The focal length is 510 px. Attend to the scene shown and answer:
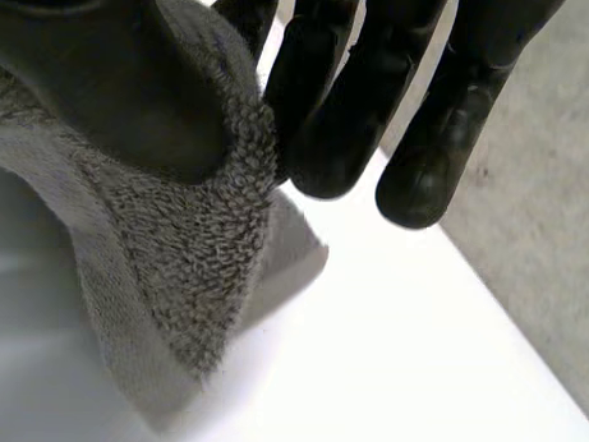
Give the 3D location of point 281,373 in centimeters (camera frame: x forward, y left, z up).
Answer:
(26.6, 0.7, -8.1)

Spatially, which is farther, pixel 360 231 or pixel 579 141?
pixel 579 141

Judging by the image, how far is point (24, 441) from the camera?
0.160 meters

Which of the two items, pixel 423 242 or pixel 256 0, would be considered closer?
pixel 256 0

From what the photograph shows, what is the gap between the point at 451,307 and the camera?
48.2 centimetres

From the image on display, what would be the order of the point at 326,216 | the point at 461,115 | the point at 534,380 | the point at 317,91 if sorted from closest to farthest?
the point at 461,115 < the point at 317,91 < the point at 326,216 < the point at 534,380

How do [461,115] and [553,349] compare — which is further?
[553,349]

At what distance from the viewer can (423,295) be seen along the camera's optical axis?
45.4 cm

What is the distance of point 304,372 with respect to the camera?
0.280 m

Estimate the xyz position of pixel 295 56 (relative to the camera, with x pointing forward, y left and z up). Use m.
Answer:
(0.144, 0.000, 0.047)

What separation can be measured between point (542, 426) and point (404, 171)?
0.434 meters

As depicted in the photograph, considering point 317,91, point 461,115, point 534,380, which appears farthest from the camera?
point 534,380

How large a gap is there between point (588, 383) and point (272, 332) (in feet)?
1.431

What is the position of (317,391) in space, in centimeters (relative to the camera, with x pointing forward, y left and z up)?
(27.8, -1.2, -9.4)

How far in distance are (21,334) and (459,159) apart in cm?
16.3

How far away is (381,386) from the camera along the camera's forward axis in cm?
32.4

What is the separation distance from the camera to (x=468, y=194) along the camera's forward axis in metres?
0.588

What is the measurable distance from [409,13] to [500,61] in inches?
0.93

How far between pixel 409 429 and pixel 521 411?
18.4cm

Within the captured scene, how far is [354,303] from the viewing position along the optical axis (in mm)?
363

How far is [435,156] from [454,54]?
0.088 ft

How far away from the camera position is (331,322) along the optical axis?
1.074ft

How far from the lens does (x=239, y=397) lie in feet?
0.777
